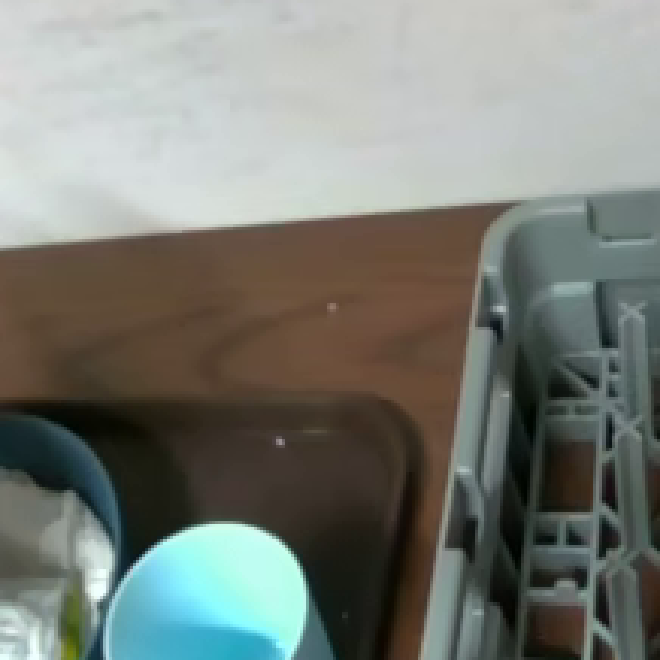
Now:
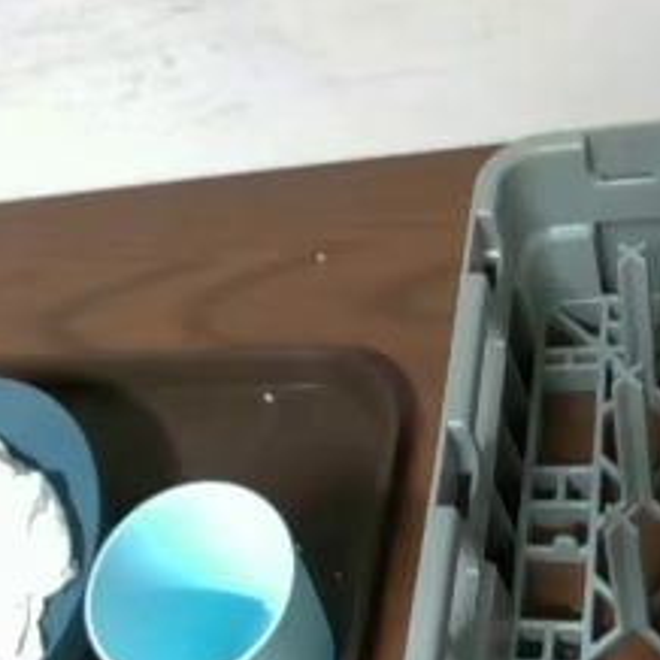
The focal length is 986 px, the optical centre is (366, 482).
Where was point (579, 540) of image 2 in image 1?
[580, 584]
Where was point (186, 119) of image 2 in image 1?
[203, 173]
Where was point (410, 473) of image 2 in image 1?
[417, 518]
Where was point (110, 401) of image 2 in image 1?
[134, 441]
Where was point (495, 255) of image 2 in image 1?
[501, 310]
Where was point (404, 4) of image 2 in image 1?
[415, 71]
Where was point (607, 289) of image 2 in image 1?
[607, 343]
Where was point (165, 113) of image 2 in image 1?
[183, 167]
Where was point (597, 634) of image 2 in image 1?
out of view
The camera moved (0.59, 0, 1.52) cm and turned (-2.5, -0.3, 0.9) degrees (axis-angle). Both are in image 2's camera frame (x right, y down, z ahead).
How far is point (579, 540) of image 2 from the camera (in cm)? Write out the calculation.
Same point in image 1: (580, 584)
Lens distortion: small
With the camera's turn undone = (580, 584) rotated by (2.5, 0.3, -0.9) degrees = (586, 537)
Shift in x = 586 - 579 = 7 px, too small to triangulate
Estimated depth ≈ 38.6 cm
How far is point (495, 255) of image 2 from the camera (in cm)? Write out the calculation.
Same point in image 1: (501, 310)
Lens distortion: small
With the camera's turn undone = (501, 310) rotated by (2.5, 0.3, -0.9) degrees = (504, 263)
Shift in x = 504 - 495 = 9 px, too small to triangulate
Estimated depth ≈ 36.8 cm
